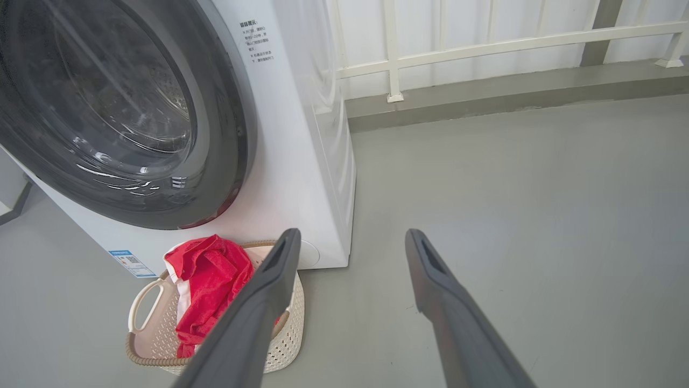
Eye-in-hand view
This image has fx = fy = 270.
How much distance separates the camera from pixel (519, 27)? 999 mm.
between pixel (535, 313) and pixel (133, 234) which is further from camera Pixel (133, 234).
In terms of depth, which comes first from the camera: pixel (178, 257) or pixel (552, 80)? Pixel (178, 257).
How far back from the lens is pixel (100, 317)? 625 mm.
I'd like the distance from the camera to pixel (153, 35). 293 mm.
